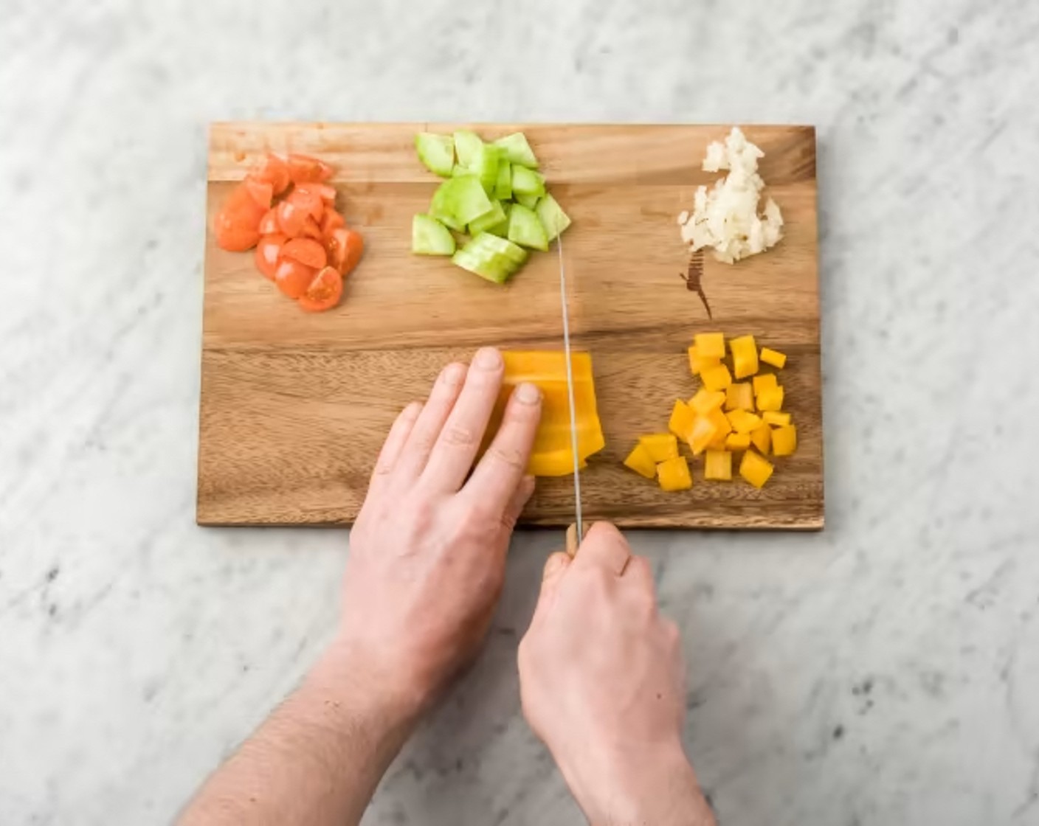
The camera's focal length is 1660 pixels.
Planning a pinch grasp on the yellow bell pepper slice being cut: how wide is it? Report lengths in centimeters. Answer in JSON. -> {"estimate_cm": 8}
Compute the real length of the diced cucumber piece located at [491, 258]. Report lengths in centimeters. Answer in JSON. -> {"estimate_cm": 5}
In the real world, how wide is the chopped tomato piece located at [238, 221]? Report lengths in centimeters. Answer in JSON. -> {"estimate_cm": 3}
